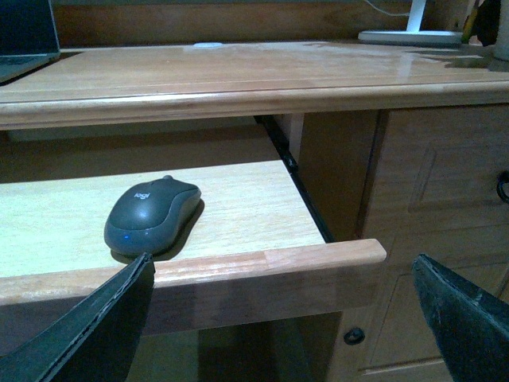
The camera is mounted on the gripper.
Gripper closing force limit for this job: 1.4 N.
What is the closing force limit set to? The closing force limit is set to 1.4 N.
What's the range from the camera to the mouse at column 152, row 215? Somewhere near 21.7 centimetres.
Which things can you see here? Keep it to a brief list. Desk, pull-out tray, computer mouse, part of a laptop, white stand, cabinet door, gripper fingers
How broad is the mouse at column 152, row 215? About 5.2 centimetres, judging by the image.
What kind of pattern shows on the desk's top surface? The desk top has a streaky wood grain pattern.
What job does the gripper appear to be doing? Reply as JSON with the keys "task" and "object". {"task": "reaching toward an item on a pull-out tray, perhaps to pick it up", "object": "computer mouse"}
